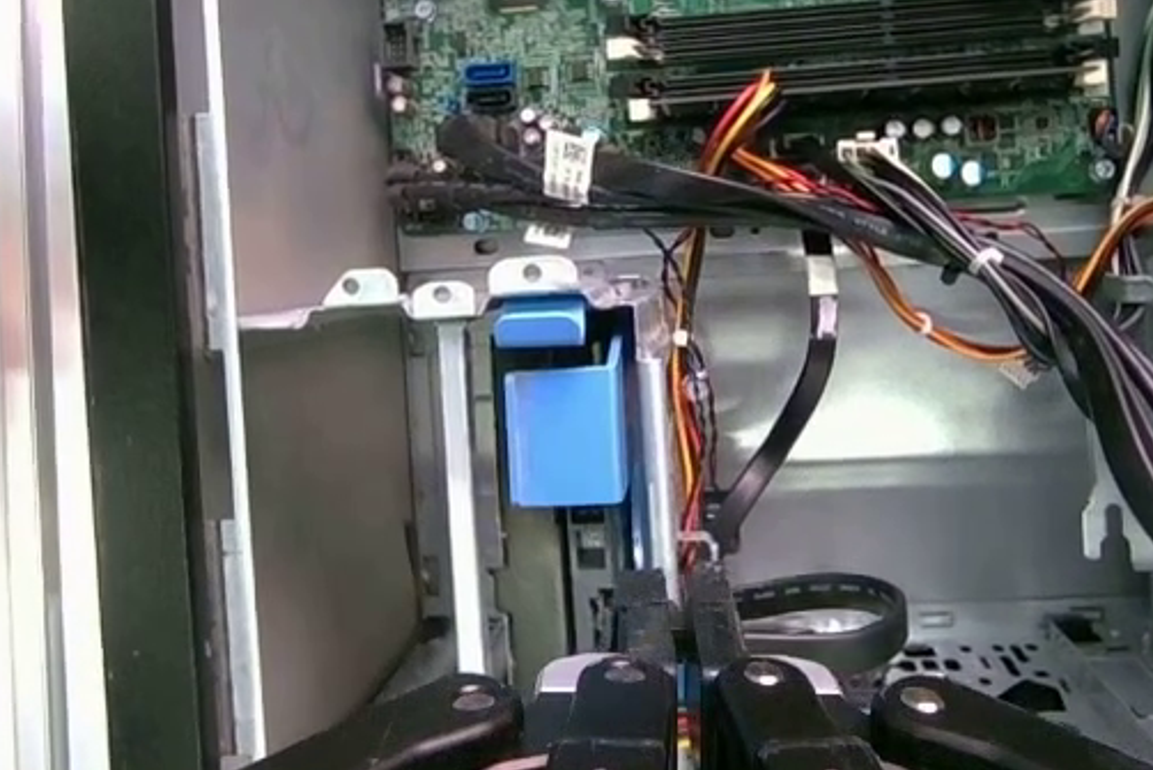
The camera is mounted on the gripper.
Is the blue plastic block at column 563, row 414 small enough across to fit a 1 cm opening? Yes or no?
No.
